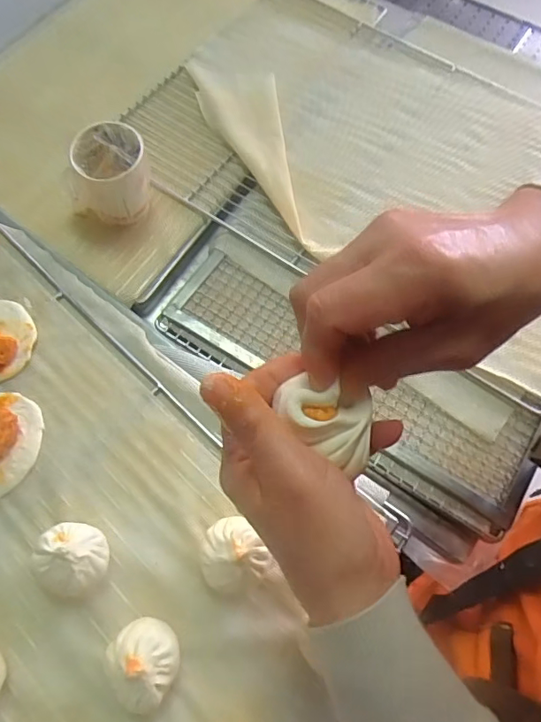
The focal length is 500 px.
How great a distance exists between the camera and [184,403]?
18.31 inches

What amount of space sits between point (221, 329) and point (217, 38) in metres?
0.433

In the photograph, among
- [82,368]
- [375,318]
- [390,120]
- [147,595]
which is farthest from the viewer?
[390,120]

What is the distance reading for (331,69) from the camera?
65.9 cm

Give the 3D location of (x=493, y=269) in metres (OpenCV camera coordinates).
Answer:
(0.088, -0.036, 0.196)

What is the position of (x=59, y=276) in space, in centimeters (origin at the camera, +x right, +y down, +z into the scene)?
(-22.0, -8.8, 52.0)

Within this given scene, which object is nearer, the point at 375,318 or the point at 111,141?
the point at 375,318

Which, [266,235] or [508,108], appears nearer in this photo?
[266,235]

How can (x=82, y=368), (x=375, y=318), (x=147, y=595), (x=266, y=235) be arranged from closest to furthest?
(x=375, y=318)
(x=147, y=595)
(x=82, y=368)
(x=266, y=235)

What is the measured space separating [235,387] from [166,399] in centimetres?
26.9

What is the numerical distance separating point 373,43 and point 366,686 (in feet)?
2.522

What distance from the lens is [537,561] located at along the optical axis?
1.111 feet

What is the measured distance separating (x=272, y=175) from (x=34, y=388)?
0.351m

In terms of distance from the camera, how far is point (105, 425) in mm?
451

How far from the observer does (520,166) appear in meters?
0.598

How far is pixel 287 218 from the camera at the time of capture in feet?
1.843

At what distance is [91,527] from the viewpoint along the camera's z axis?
0.395 m

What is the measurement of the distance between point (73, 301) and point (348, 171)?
0.348 meters

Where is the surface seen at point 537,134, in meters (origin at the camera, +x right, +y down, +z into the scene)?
(0.334, -0.284, 0.624)

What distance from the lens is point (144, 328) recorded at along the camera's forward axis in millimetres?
499

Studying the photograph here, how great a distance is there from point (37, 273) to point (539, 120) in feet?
2.082

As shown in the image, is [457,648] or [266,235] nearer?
[457,648]

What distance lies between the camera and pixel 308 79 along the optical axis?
2.129 ft
